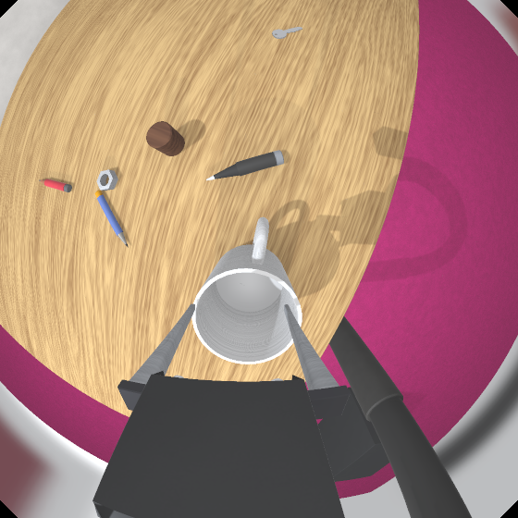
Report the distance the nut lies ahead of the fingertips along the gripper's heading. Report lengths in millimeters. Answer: 108 mm
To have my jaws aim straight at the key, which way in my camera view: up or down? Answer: up
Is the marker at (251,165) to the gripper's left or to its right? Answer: right
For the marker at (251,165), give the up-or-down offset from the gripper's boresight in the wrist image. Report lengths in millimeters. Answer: 122 mm up
